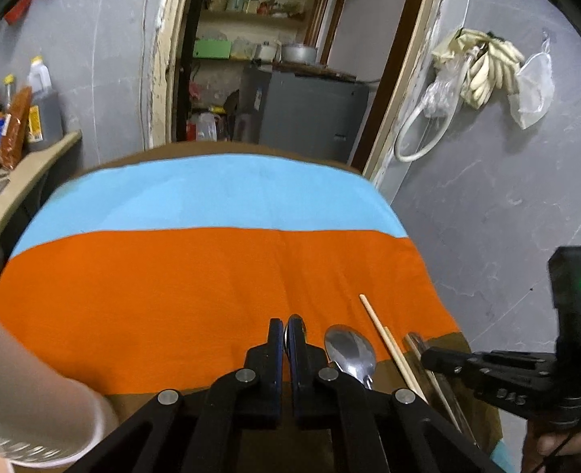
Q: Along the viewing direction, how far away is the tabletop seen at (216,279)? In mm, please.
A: 198 mm
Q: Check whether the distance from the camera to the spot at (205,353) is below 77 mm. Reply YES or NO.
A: NO
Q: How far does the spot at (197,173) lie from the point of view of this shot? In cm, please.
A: 29.9 cm
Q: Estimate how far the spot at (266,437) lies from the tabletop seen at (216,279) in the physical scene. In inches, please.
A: 5.1 in
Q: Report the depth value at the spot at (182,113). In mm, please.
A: 1207 mm
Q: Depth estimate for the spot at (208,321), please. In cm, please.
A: 17.0 cm
